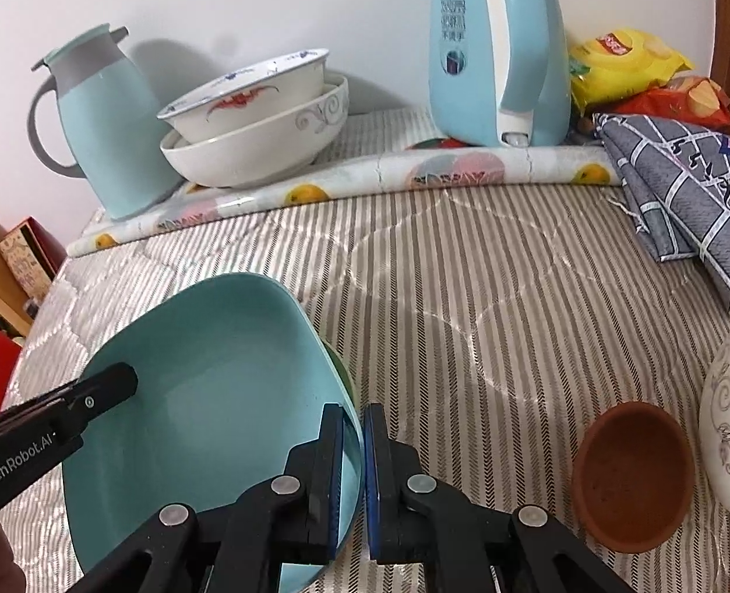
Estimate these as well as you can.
1. Report the depth value at the spot at [295, 108]. Report lengths in mm. A rough figure will do. Leave out the unit.
251
2. What distance is there between the spot at [392, 165] and the spot at [242, 79]? Report lengths in mm. A rough figure will do. Leave out the unit.
242
3. Which is farther from the spot the photo was taken from, the spot at [367, 303] or the spot at [392, 165]?
spot at [392, 165]
4. Which is nearer to the camera, would you say: the spot at [176, 62] or the spot at [484, 184]?
spot at [484, 184]
5. depth from camera for the spot at [242, 79]
Report lengths in mm. A rough figure will do. Leave out the unit.
355
6. Let me know the depth of the spot at [512, 204]. Report lengths in mm. A rough figure will do. Leave out the unit.
264
